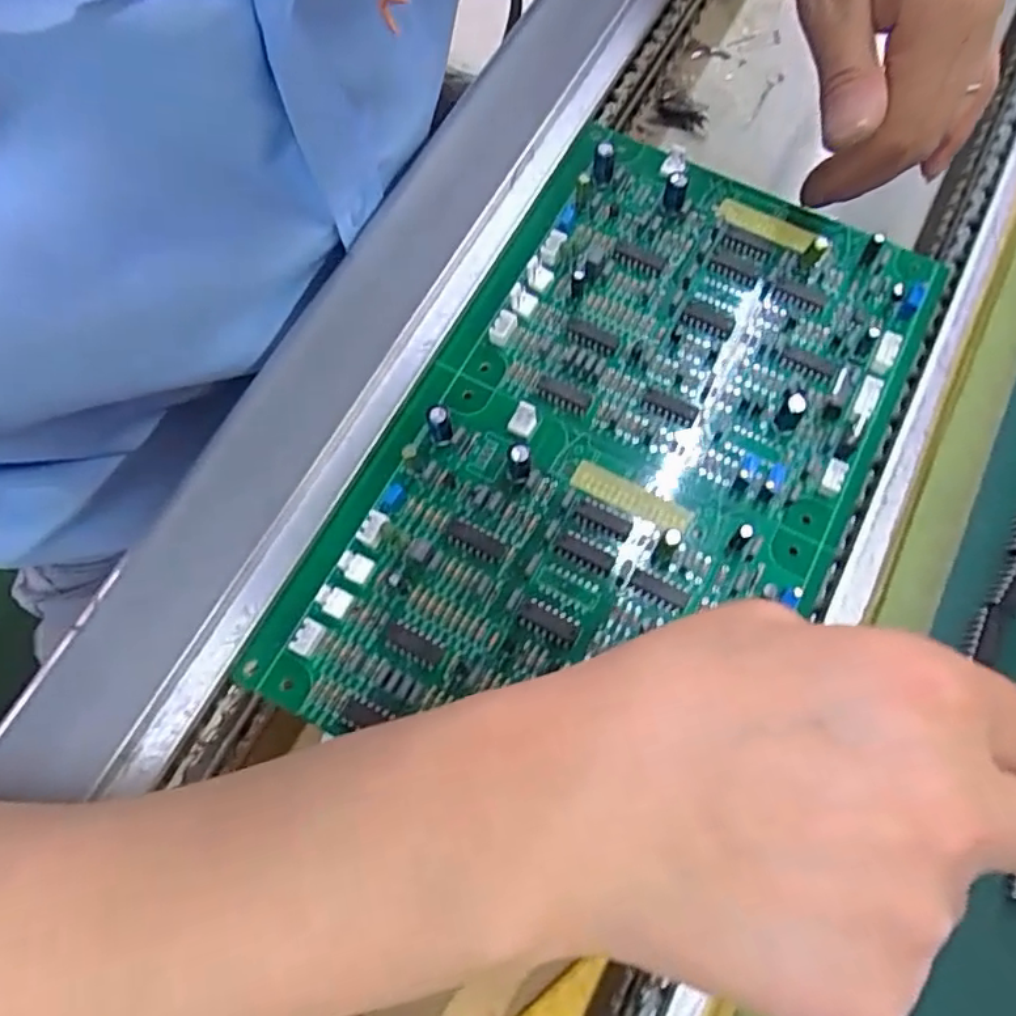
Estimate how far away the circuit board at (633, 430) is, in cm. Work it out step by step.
Endpoints: (702, 169), (333, 734)
True size ≈ 22.6 cm
Size in pixels = √((702 - 333)² + (734 - 169)²) = 675 px
Focal length ≈ 730 px
Depth = focal length × true size / size in pixels = 730 × 22.6 / 675 = 24.4 cm
